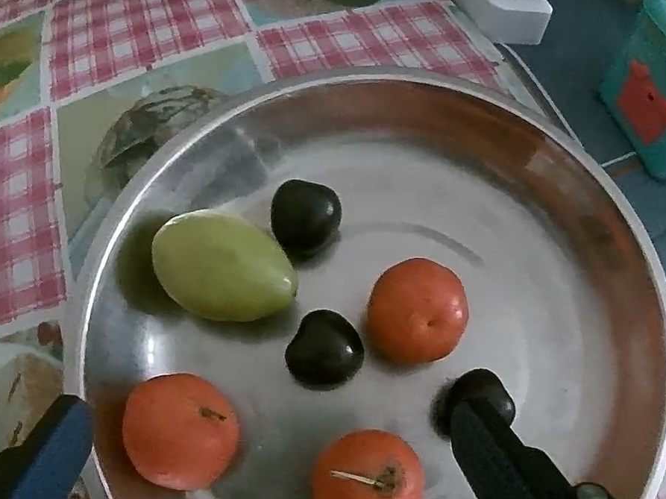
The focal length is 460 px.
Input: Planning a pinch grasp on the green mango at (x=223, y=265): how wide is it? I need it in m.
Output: 0.050
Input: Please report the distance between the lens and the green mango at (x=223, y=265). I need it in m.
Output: 0.155
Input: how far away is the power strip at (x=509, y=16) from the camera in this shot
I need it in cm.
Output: 21.6
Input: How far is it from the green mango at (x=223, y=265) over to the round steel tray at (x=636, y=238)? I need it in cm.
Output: 17.0
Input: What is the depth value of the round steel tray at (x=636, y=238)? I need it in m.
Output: 0.146
